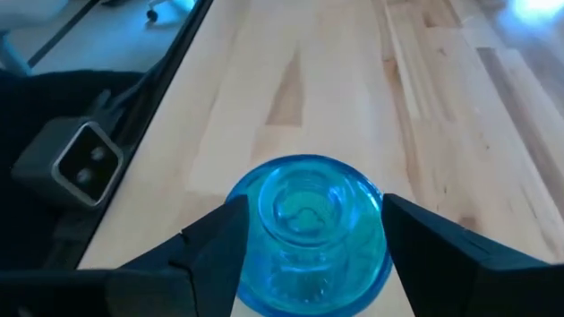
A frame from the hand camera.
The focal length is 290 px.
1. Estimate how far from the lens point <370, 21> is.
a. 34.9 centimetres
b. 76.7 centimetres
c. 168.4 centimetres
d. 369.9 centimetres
a
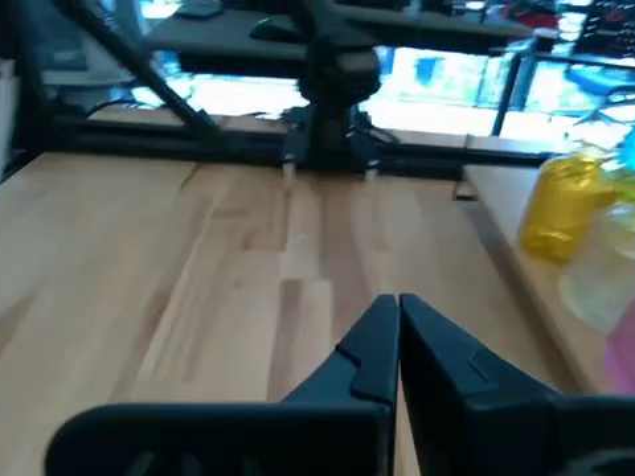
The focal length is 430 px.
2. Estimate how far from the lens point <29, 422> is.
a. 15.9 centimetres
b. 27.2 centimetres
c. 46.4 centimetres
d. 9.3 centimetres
b
